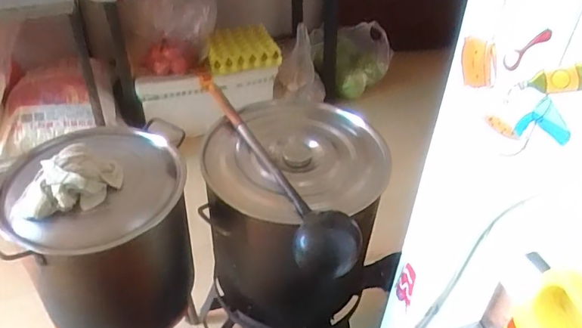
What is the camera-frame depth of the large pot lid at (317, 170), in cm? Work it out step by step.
Edges: (199, 162), (391, 162)
Physical size parallel to the image plane ~ 40.6 cm
Size in pixels = 391 - 199 = 192 px
Focal length ~ 500 px
Depth = focal length * physical size / size in pixels = 500 * 40.6 / 192 = 105.7 cm
